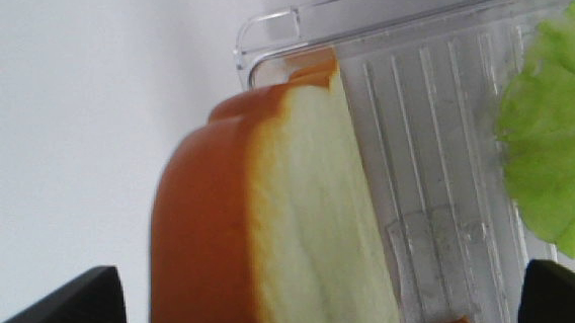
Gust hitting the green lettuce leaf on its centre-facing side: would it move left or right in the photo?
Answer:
right
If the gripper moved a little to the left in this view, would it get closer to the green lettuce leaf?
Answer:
no
